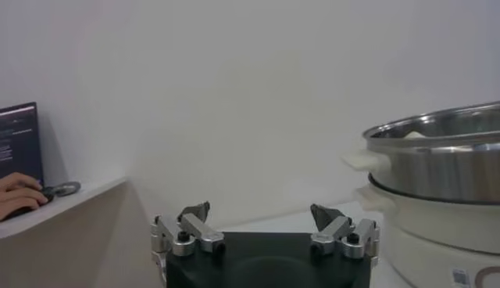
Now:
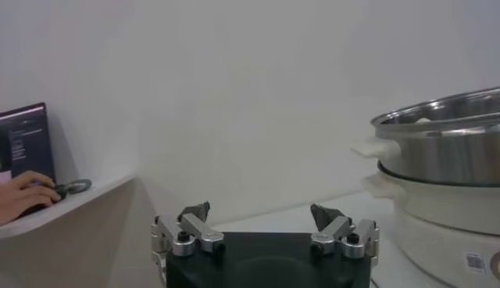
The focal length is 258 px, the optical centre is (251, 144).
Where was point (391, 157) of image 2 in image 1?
[381, 171]
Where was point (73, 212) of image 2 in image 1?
[60, 214]
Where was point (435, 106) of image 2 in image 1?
[425, 120]
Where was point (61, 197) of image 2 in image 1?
[48, 200]
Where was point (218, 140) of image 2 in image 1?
[211, 146]
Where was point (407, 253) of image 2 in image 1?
[395, 266]
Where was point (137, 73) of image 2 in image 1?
[131, 76]
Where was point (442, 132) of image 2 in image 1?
[431, 149]
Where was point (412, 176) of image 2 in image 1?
[402, 190]
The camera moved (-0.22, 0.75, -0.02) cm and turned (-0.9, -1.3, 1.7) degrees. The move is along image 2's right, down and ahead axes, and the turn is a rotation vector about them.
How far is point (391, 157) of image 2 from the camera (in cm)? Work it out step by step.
Match in image 1: (381, 171)
Lens distortion: small
With the camera's turn undone = (381, 171) rotated by (0.9, 1.3, -1.7) degrees = (389, 163)
Disparity in y = 163 − 157 = 6 px, too small to triangulate
Estimated depth ≈ 33.2 cm
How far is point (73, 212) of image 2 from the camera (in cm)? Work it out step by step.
Match in image 1: (60, 214)
Lens distortion: small
With the camera's turn undone = (60, 214) rotated by (0.9, 1.3, -1.7) degrees = (72, 214)
Disparity in y = 214 − 212 = 2 px, too small to triangulate
Estimated depth ≈ 76.0 cm
